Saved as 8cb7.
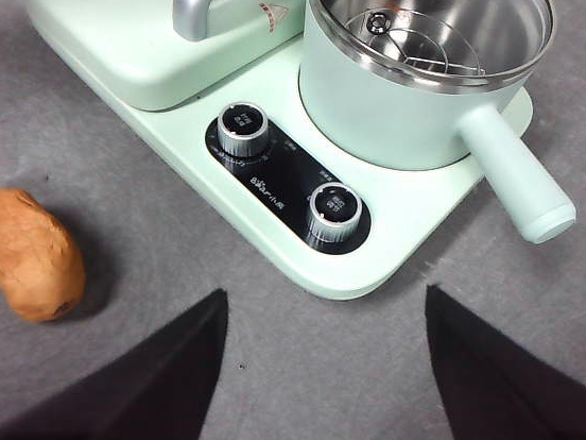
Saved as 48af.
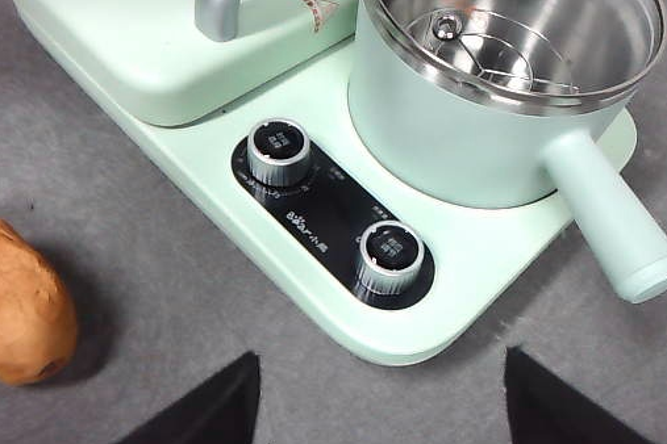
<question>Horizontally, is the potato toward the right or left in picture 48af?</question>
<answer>Left.</answer>
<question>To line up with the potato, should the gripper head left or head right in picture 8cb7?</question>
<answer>Left.</answer>
